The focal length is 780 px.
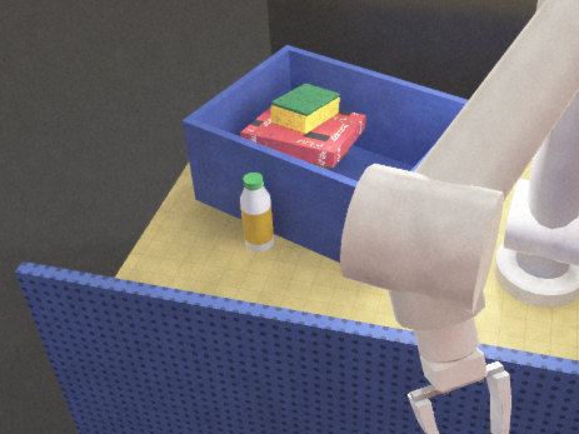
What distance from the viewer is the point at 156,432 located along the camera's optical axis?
1.177 metres

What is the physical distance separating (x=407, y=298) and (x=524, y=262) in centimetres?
56.4

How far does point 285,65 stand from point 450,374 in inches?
35.52

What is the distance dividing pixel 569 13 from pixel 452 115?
550mm

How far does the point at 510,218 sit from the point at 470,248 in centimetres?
52.5

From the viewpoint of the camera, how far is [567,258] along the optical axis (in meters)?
1.104

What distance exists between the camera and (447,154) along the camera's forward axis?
68.2 cm

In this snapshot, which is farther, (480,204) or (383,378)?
(383,378)

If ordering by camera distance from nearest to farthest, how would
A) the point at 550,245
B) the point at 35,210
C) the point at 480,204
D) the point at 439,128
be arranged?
the point at 480,204 < the point at 550,245 < the point at 439,128 < the point at 35,210

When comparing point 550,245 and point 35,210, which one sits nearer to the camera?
point 550,245

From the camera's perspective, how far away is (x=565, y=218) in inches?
42.05

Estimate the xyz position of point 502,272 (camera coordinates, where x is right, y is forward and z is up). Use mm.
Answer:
(326, 1179, -84)

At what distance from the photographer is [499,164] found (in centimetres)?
68.0

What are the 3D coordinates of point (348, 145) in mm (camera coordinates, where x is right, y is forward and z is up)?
(100, 1315, 121)

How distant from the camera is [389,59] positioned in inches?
72.27

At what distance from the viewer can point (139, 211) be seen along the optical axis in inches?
95.17

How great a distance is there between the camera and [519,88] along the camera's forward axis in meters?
0.715
